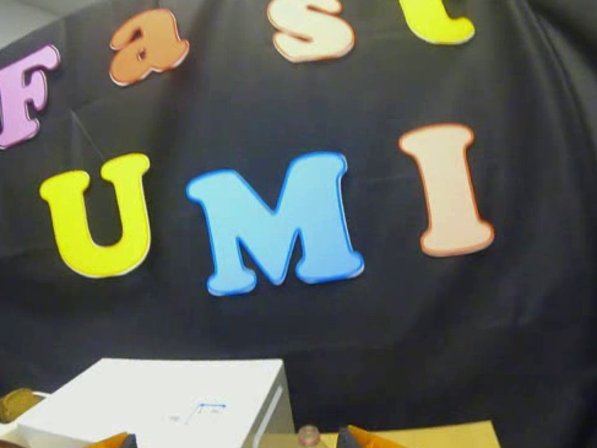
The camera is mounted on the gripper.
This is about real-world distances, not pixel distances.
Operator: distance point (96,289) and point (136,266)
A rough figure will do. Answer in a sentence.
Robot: That's roughly 14cm.
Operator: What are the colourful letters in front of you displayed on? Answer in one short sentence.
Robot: They are displayed on a black, cloth-like backdrop.
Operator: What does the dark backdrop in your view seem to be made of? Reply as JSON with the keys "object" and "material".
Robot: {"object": "dark backdrop", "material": "fabric"}
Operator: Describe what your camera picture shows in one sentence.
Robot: Large colourful letters, including a yellow U, a blue M and a peach I, are spread across a black backdrop, with a white box-like object below them and the orange tips of a gripper at the bottom edge.
